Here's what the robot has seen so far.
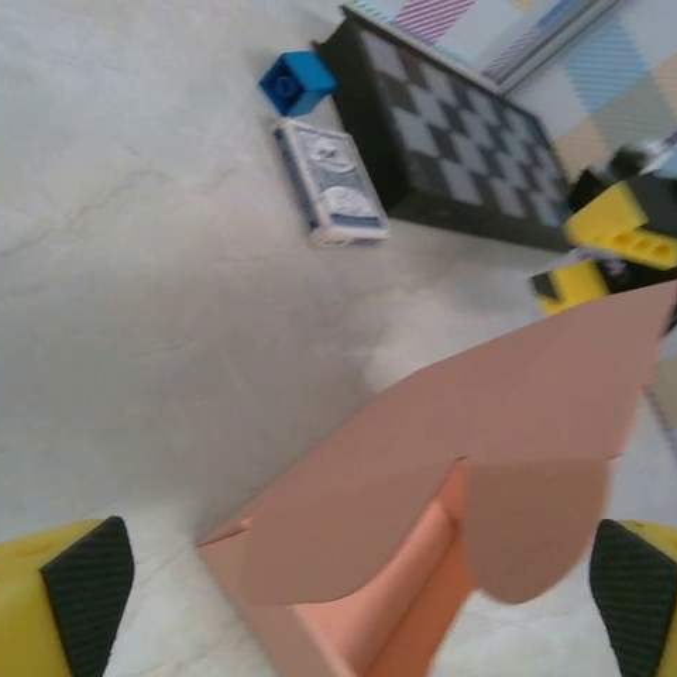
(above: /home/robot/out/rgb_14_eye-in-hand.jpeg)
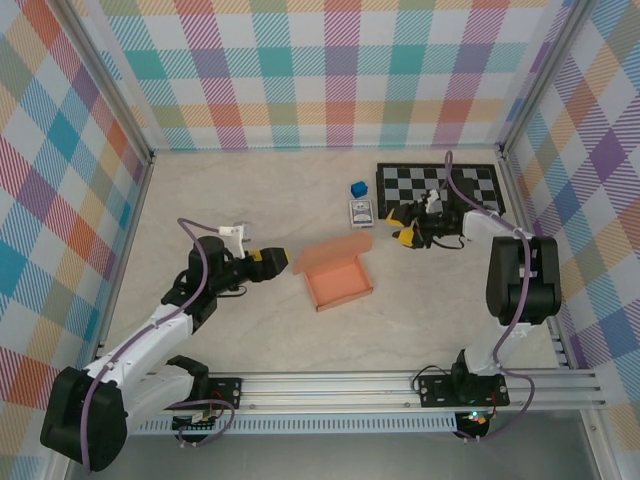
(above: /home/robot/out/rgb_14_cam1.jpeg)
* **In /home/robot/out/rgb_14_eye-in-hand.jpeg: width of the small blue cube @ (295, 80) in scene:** 1.9 in
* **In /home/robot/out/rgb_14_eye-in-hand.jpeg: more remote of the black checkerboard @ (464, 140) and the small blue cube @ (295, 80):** the black checkerboard
